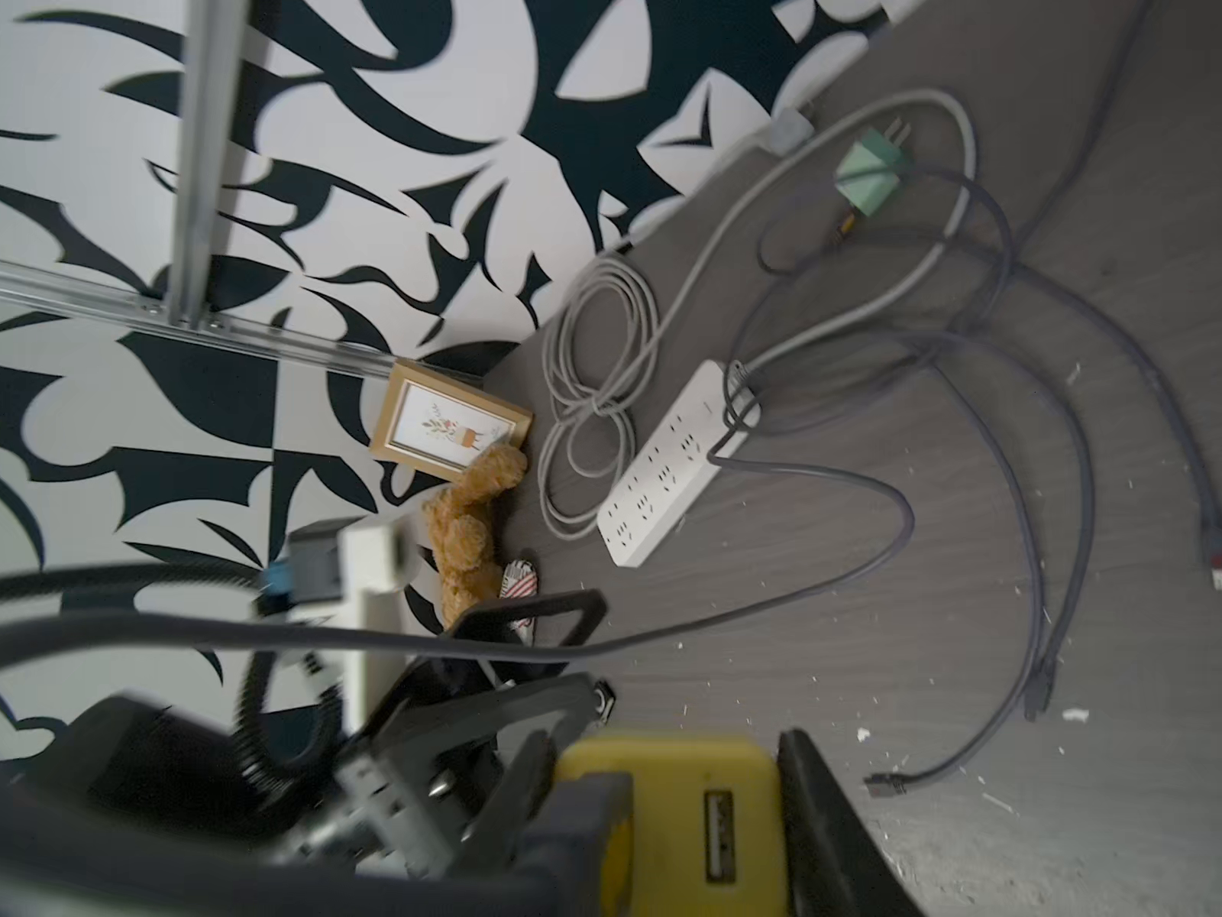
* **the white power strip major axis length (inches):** 8.2
